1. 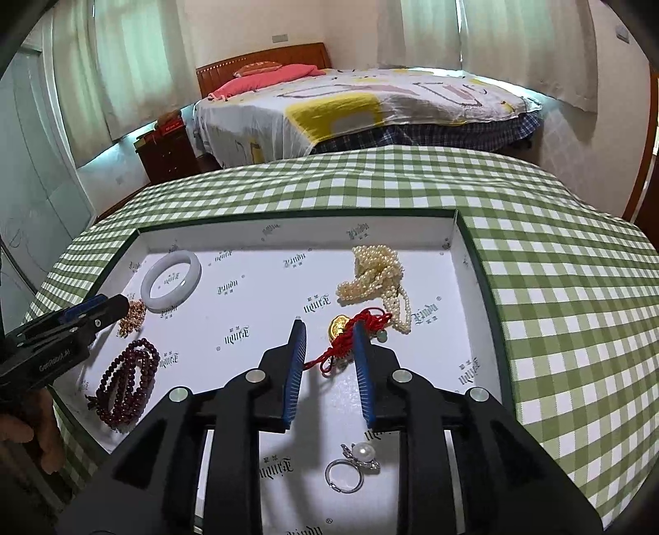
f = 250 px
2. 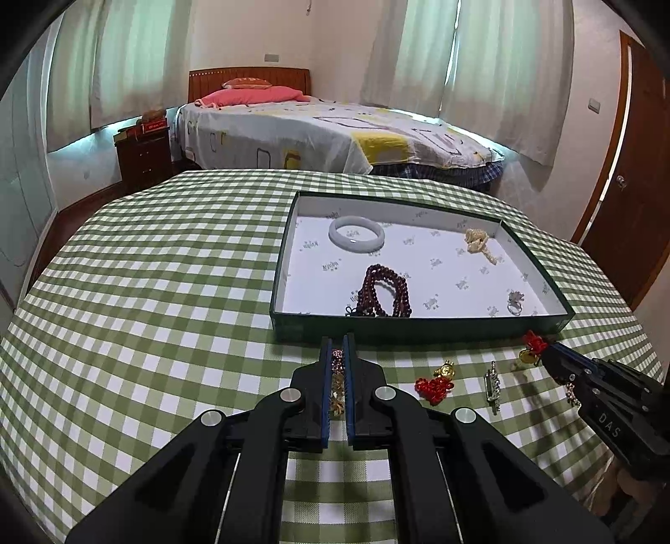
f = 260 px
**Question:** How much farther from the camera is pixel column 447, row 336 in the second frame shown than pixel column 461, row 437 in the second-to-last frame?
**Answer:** 14.8 cm

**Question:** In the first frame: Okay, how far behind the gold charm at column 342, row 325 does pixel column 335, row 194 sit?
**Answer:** 11.0 cm

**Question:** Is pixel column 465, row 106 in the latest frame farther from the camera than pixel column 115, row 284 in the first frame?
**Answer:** yes

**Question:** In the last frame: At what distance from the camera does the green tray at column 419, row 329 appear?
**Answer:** 18.9 cm

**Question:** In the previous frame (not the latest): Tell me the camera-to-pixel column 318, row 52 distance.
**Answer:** 199.6 cm

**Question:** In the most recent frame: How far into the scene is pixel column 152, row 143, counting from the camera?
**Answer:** 136.7 cm

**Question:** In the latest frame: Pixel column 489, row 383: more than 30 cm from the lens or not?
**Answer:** no

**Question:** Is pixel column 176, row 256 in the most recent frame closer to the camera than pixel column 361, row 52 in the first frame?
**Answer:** yes

